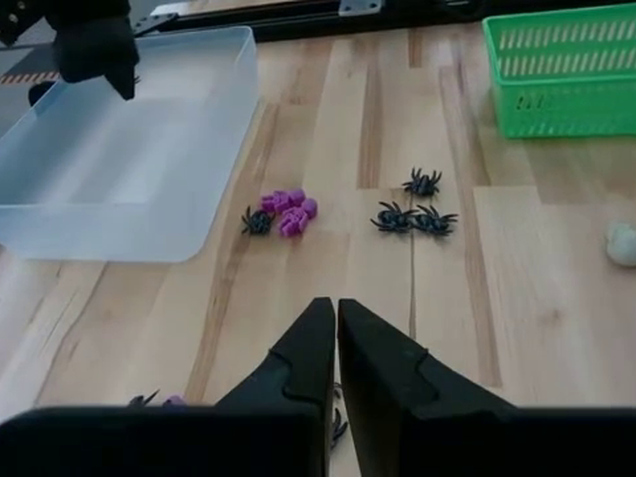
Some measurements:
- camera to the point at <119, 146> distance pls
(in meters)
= 0.425
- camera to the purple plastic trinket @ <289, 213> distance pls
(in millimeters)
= 316
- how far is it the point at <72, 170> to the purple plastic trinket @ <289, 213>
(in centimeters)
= 24.1
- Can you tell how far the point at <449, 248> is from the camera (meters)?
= 0.289
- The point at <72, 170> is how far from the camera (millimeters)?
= 405
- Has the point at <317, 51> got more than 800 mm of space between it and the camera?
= no
